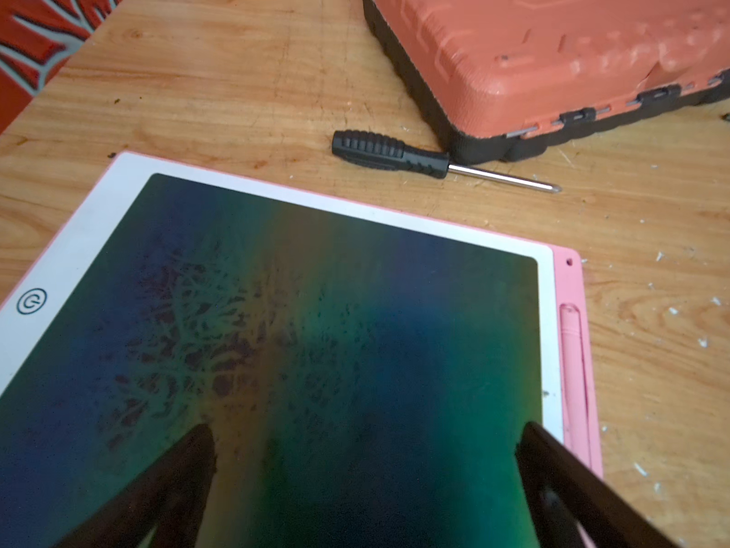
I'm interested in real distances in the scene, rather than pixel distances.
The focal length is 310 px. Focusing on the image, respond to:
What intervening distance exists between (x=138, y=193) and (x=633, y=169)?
0.312 meters

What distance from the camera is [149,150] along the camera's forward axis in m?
0.200

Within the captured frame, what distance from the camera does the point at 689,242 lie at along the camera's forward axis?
177mm

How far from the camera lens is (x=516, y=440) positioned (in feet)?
0.431

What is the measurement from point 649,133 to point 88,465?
364mm

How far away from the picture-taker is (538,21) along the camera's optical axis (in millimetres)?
170

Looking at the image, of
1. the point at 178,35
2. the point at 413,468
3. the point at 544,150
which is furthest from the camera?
the point at 178,35

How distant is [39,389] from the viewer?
0.443 feet

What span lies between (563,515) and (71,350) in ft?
0.649

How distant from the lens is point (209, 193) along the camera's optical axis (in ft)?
0.595

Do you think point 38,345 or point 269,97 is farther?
point 269,97

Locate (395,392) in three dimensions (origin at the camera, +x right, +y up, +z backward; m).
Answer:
(0.014, -0.049, -0.138)

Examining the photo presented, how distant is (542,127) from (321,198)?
13.0cm

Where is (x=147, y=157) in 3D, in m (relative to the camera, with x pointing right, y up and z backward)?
(-0.137, 0.069, -0.192)

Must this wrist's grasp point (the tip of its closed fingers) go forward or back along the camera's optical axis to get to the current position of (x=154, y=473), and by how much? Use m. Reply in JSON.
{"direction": "back", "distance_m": 0.021}

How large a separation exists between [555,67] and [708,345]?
15.0cm

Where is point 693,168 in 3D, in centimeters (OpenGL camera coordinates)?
(21.8, 6.6, -20.2)

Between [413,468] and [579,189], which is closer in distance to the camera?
[413,468]

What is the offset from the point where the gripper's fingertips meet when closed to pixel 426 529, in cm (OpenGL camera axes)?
(2.3, -4.2, -2.2)

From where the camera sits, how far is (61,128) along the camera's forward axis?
0.206m

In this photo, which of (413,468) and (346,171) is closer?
(413,468)

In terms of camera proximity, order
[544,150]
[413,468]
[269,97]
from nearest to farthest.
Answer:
[413,468], [544,150], [269,97]

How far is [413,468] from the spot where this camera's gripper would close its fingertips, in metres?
0.044

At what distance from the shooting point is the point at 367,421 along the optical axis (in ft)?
0.436

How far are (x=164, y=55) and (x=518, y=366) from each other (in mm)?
323

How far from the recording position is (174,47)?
246 mm

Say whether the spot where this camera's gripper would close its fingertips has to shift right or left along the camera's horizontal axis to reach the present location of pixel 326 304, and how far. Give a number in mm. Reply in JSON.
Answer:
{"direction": "left", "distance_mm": 19}
